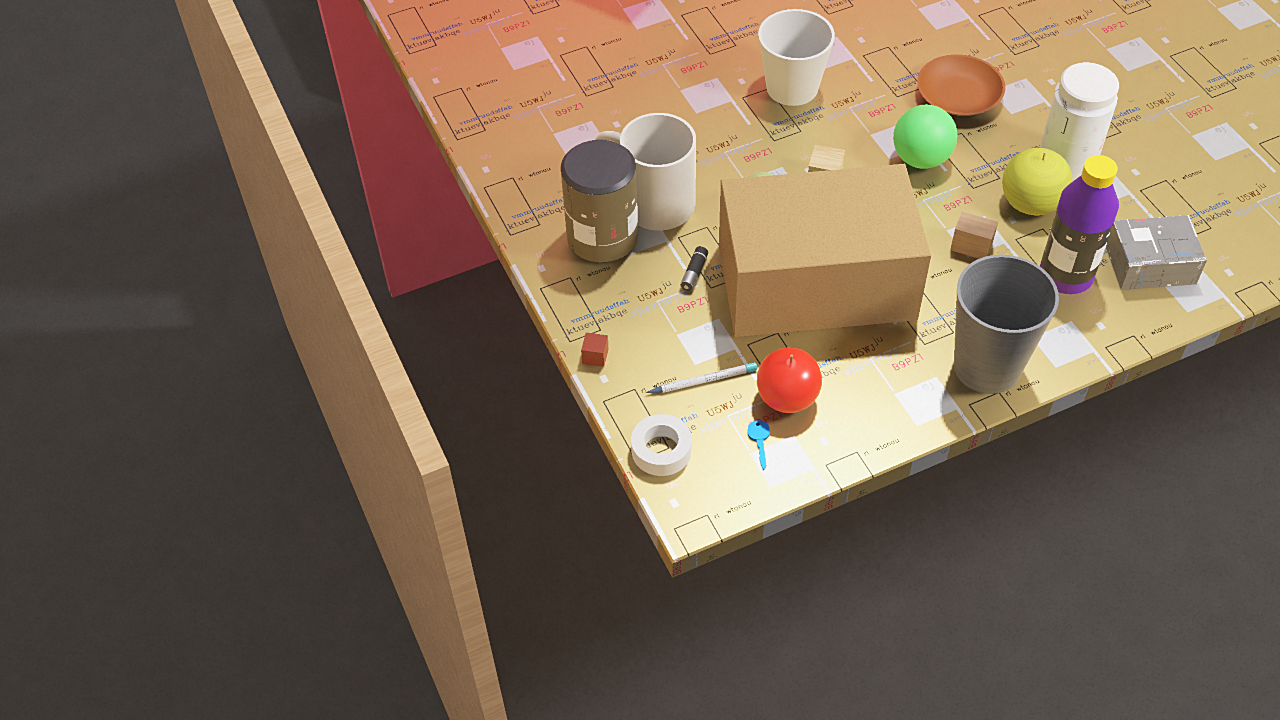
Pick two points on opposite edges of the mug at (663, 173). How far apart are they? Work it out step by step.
Actual span ≈ 11.6 cm
Endpoints: (636, 118), (686, 219)
Span in pixels = sqrt((686 - 636)^2 + (219 - 118)^2) = 113 px
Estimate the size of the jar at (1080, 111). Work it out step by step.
Actual span ≈ 9.9 cm
Endpoints: (1066, 159), (1096, 64)
Span in pixels = sqrt((1096 - 1066)^2 + (159 - 64)^2) = 100 px
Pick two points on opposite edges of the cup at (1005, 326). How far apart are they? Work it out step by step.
Actual span ≈ 12.9 cm
Endpoints: (1003, 391), (1009, 255)
Span in pixels = sqrt((1009 - 1003)^2 + (391 - 255)^2) = 136 px
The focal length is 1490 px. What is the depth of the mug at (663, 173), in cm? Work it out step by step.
Distance = focal length * actual span / span in pixels = 1490 * 11.6 / 113 = 153.0 cm
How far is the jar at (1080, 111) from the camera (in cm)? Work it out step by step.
Distance = focal length * actual span / span in pixels = 1490 * 9.9 / 100 = 147.5 cm
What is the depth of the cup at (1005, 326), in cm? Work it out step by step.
Distance = focal length * actual span / span in pixels = 1490 * 12.9 / 136 = 141.3 cm
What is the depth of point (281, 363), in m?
2.52
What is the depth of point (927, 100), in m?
1.63
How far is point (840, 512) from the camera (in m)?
2.33
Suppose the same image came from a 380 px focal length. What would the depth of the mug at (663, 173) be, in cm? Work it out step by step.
Distance = focal length * actual span / span in pixels = 380 * 11.6 / 113 = 39.0 cm
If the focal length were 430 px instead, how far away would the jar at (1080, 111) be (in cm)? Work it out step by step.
Distance = focal length * actual span / span in pixels = 430 * 9.9 / 100 = 42.6 cm
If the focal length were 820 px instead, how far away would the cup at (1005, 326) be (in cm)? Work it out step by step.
Distance = focal length * actual span / span in pixels = 820 * 12.9 / 136 = 77.8 cm
